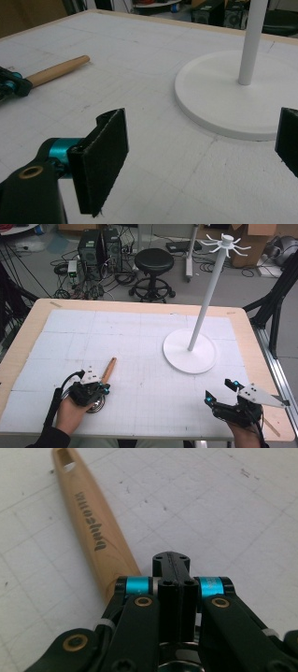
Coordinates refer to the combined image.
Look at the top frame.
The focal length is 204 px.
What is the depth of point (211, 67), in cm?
33.6
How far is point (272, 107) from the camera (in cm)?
25.7
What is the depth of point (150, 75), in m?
0.351
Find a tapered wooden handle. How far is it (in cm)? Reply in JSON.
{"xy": [56, 70], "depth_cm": 34.7}
